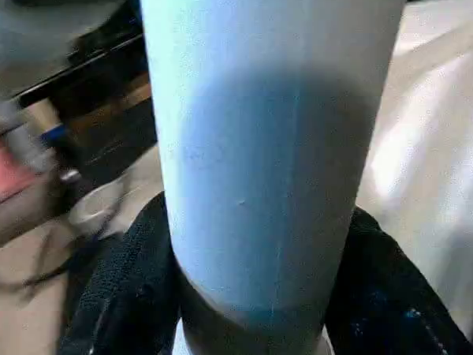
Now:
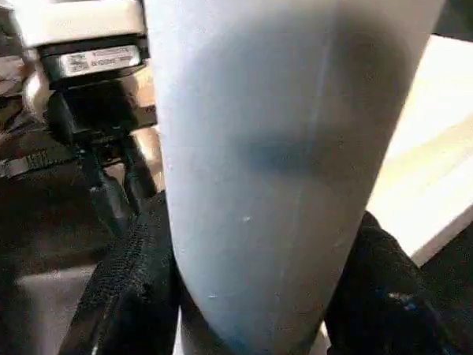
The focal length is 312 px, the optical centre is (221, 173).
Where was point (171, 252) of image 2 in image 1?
on the gripper
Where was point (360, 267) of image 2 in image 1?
on the gripper
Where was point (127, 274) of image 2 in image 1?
on the gripper
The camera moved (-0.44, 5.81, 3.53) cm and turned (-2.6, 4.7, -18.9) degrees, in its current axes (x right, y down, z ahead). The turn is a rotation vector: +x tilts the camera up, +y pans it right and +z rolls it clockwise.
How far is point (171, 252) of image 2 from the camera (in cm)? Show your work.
Match in image 1: it moves with the camera, so can't triangulate
Depth by eye ≈ 7.1 cm
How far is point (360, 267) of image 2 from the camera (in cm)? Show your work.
Match in image 1: it moves with the camera, so can't triangulate
Depth by eye ≈ 6.8 cm
